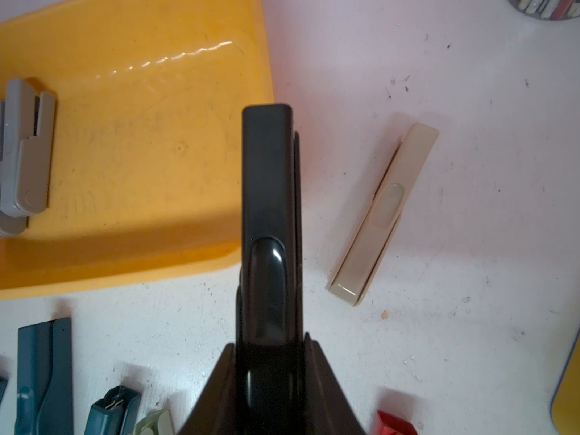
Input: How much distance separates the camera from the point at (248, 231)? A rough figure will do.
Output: 8 centimetres
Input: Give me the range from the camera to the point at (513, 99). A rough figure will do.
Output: 23 centimetres
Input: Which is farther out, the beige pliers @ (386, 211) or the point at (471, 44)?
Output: the point at (471, 44)
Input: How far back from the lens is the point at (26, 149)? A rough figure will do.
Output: 25 centimetres
